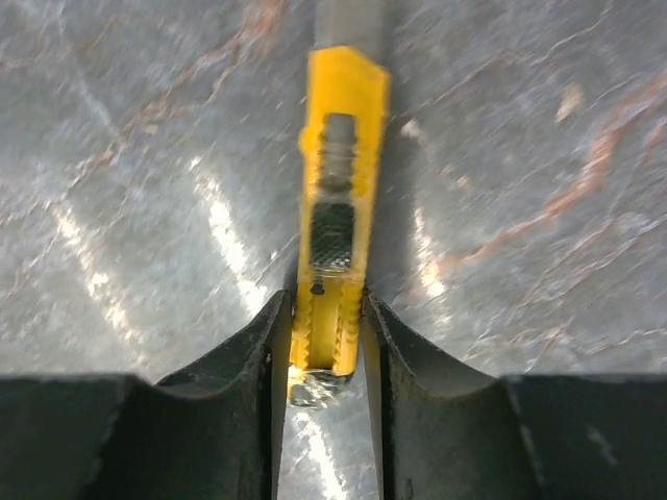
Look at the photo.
i need the depth for point 281,113
Use mm. 130 millimeters
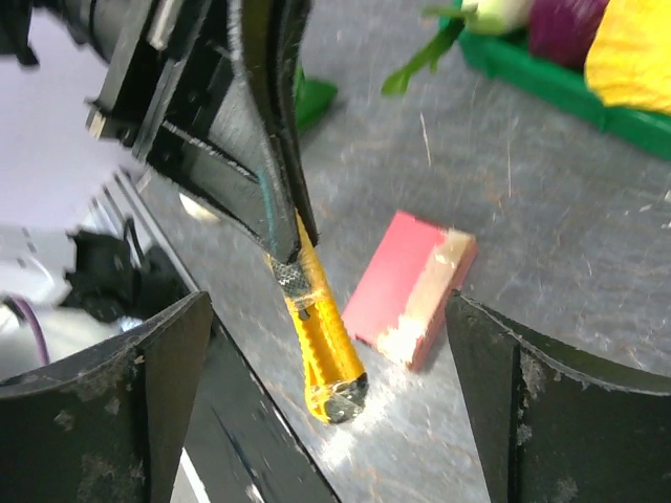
i need the depth for point 668,389
Use mm. 64 millimeters
